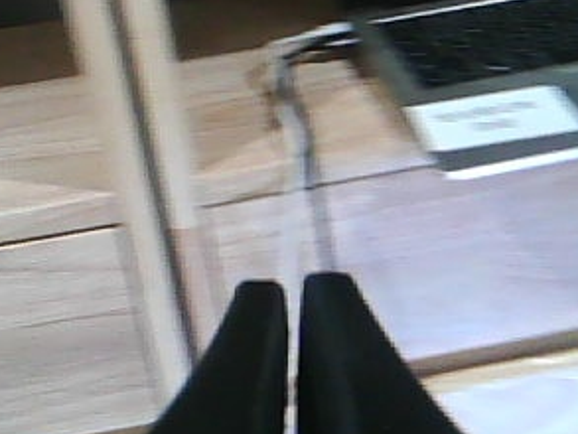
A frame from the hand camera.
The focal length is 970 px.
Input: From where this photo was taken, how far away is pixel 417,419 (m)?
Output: about 0.088 meters
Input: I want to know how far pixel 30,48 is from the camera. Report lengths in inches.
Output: about 28.2 inches
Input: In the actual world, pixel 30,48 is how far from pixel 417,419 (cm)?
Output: about 67.6 centimeters
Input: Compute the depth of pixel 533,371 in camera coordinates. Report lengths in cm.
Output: about 61.3 centimeters
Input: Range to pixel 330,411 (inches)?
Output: about 3.6 inches
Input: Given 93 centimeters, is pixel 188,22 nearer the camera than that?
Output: yes
